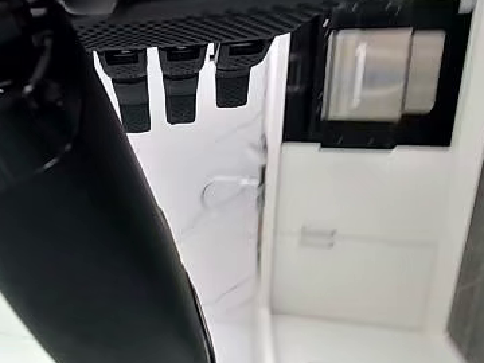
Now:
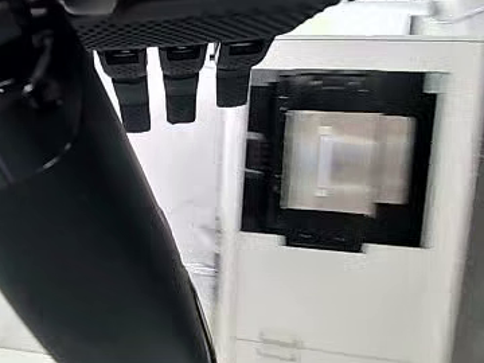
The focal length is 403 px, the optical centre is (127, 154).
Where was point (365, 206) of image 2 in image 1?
[392, 111]
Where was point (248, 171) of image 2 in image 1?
[290, 89]
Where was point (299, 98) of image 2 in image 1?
[336, 20]
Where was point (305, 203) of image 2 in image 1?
[341, 115]
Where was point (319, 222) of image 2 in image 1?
[351, 128]
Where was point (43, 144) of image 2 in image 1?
on the gripper
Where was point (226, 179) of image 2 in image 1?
[271, 102]
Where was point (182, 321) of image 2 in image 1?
on the gripper
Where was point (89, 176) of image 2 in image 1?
on the gripper
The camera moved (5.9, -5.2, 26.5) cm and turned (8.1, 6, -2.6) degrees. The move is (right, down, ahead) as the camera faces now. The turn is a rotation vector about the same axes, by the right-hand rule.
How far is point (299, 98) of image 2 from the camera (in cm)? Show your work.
In image 1: (336, 20)
Lens distortion: small
With the camera's turn undone = (336, 20) rotated by (-8.1, -6, 2.6) degrees = (283, 93)
Disparity in x = 283 - 299 = -16 px
Pixels from centre = 283 - 127 = 156 px
Depth = (focal length × move right - pixels from centre × move ahead) / disparity = (403 × 5.9 - 156 × 26.5) / (-16) = (2377.7 - 4134) / (-16) = -1756.3 / (-16) = 109.8 cm
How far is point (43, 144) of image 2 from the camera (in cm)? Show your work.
In image 1: it moves with the camera, so can't triangulate
Depth ≈ 6.2 cm
